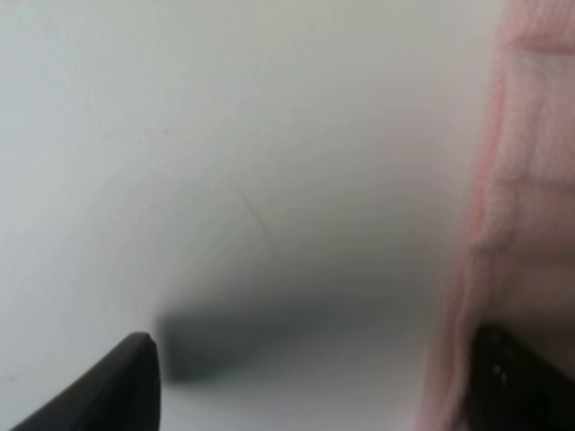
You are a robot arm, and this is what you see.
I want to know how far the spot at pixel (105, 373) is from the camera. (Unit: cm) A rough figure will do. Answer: ~9 centimeters
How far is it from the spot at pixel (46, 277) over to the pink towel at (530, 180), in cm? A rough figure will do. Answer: ~10 centimeters
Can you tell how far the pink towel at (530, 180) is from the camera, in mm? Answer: ~105 millimeters
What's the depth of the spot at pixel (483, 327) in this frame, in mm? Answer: ~110 millimeters
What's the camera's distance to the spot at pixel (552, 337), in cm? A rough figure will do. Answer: ~11 centimeters
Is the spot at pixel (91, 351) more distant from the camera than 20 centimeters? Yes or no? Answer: No
